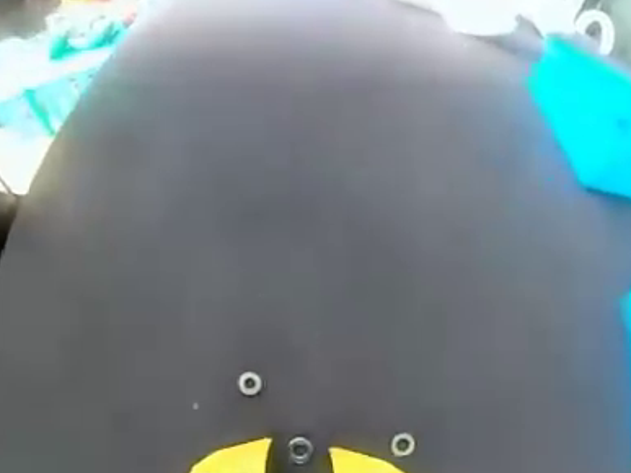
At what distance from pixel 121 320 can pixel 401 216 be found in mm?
136

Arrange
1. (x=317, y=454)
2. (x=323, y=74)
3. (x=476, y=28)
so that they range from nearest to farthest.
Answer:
(x=317, y=454) → (x=323, y=74) → (x=476, y=28)

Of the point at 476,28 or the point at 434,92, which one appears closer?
the point at 434,92

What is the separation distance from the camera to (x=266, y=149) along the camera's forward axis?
0.575 ft

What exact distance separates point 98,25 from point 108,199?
4.357 ft

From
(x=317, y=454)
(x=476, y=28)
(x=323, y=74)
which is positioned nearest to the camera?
(x=317, y=454)

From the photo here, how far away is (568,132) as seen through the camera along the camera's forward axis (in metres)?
0.195

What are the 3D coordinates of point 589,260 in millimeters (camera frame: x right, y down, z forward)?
(166, 8, 162)

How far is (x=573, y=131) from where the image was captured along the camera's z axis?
18.9 centimetres

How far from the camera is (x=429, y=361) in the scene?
0.130 m

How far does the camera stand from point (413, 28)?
257 millimetres

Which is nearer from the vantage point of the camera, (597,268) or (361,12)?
(597,268)

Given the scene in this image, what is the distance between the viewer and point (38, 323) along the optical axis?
12.3 cm

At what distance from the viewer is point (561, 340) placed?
13.7cm

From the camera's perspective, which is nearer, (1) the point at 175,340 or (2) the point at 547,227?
(1) the point at 175,340

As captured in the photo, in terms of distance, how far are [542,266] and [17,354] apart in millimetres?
273

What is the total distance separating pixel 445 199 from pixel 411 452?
121 millimetres

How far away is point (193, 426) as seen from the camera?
0.112 metres

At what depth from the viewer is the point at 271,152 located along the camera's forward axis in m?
0.174

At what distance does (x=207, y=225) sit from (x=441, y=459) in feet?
0.468

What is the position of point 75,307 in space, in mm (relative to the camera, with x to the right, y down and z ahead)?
(-110, 29, 129)

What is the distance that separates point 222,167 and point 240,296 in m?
0.069

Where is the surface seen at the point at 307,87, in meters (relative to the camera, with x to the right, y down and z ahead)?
(-0.005, -0.094, 0.202)
